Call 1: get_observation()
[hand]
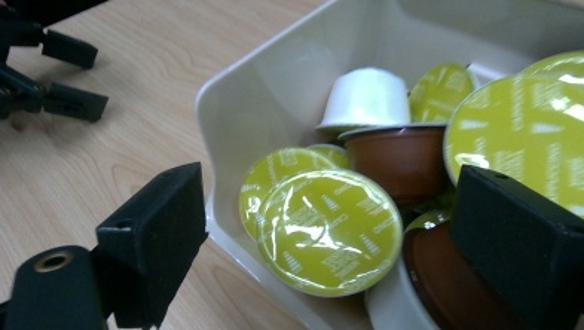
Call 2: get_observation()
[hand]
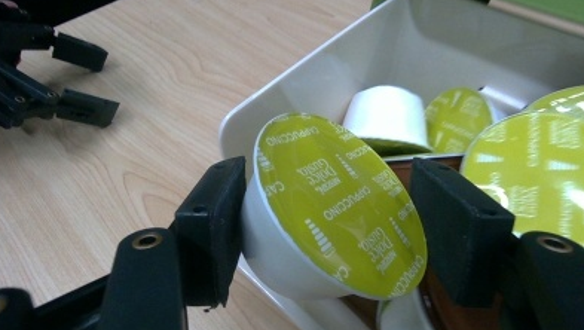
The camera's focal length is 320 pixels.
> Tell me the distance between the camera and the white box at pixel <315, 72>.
It's about 14.2 cm away.
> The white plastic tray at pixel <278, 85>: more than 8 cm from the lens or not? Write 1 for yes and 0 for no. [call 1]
1
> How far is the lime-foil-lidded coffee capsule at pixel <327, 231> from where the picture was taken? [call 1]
11.7 cm from the camera.
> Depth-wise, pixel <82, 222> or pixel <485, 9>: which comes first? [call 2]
It's pixel <485, 9>.
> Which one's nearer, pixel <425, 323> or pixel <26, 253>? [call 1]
Pixel <425, 323>, I think.
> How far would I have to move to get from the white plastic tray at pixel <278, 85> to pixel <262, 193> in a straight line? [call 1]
Around 5.1 cm, point to point.
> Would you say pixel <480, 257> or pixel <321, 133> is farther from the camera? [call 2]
I'd go with pixel <321, 133>.
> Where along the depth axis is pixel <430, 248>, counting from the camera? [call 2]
The depth is 8.7 cm.
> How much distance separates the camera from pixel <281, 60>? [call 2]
It's 32.2 cm away.
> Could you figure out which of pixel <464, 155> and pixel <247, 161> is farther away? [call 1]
That's pixel <247, 161>.
